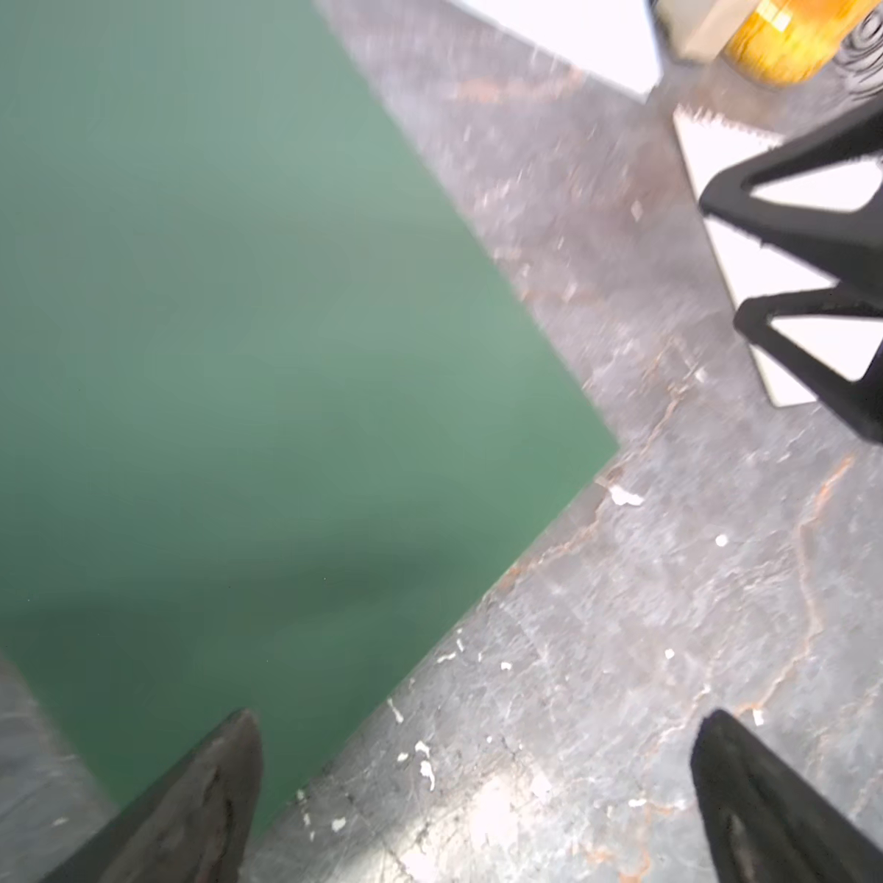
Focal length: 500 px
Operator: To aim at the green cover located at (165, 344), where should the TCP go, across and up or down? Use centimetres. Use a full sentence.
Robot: You point straight at the green cover after moving 9.5 cm to the left and 4.7 cm up.
